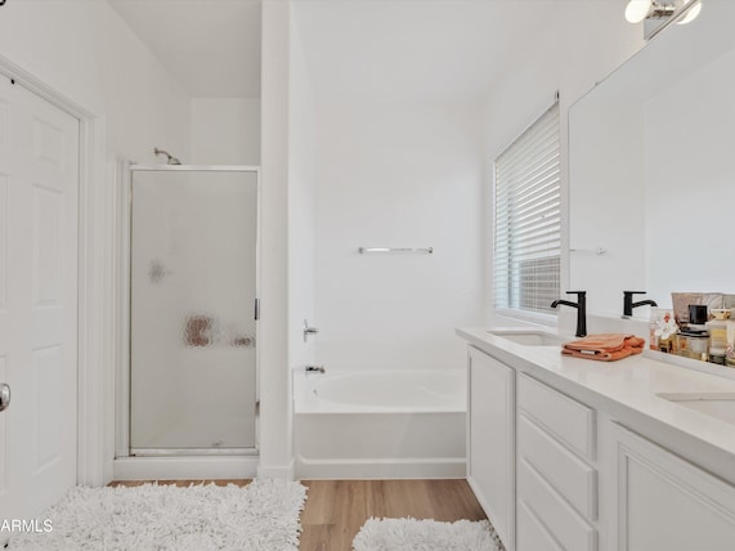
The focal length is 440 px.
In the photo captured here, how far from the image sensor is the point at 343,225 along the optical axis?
11.6ft

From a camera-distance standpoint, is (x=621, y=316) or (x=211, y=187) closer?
(x=621, y=316)

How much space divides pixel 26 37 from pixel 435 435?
265 centimetres

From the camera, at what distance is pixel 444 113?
11.6 ft

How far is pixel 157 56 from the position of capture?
2939 mm

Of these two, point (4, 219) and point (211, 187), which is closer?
point (4, 219)

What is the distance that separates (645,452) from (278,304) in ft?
5.97

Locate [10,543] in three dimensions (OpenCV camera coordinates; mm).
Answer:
(-1440, 1084, 1777)

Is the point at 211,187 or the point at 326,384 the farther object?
the point at 326,384

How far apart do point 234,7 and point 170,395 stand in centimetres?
219

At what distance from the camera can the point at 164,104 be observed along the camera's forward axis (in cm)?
309

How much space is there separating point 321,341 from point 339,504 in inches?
59.4

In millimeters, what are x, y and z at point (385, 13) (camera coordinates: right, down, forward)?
(99, -1428, 2378)

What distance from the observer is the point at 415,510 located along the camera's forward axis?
2039 millimetres

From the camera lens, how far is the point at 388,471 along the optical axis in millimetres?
2366

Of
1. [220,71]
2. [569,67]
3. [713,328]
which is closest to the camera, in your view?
[713,328]

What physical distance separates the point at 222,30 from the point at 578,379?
2.71 metres

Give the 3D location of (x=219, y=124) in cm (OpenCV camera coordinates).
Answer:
(-121, -123, 357)

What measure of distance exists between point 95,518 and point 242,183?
175cm

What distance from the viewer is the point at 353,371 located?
3.41m

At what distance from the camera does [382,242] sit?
3.53 m

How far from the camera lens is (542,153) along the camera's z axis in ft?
8.17

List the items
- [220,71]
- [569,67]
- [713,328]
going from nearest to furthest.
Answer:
[713,328] < [569,67] < [220,71]
